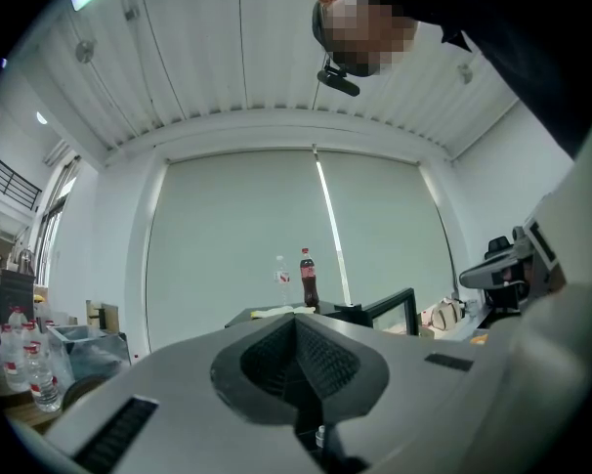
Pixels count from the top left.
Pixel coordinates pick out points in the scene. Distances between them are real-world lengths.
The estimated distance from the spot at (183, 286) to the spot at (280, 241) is 0.92 metres.
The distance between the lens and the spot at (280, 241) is 1.24 metres.
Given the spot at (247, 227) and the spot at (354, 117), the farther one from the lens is the spot at (354, 117).
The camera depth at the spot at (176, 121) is 1.23 metres.
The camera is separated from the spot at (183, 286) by 1.01 metres.
